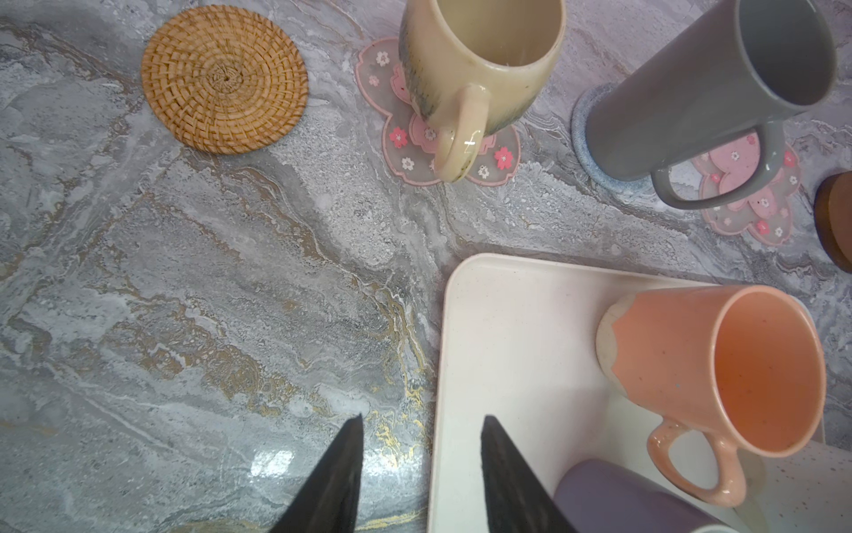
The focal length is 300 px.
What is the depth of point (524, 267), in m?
0.249
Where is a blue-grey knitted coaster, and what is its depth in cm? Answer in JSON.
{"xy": [622, 187], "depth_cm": 28.2}
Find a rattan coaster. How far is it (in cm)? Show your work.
Pixel: (223, 65)
Endpoints: (154, 113), (293, 44)
Span in the image = √((293 − 154)² + (113 − 44)²) = 155 px
Physical span ≈ 10.7 cm
Depth = focal length × physical span ÷ span in the image = 300 × 10.7 ÷ 155 = 20.7 cm
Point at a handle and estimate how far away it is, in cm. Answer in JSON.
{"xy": [770, 132], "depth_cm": 17.8}
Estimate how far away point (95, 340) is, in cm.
18.8
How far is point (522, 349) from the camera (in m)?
0.244
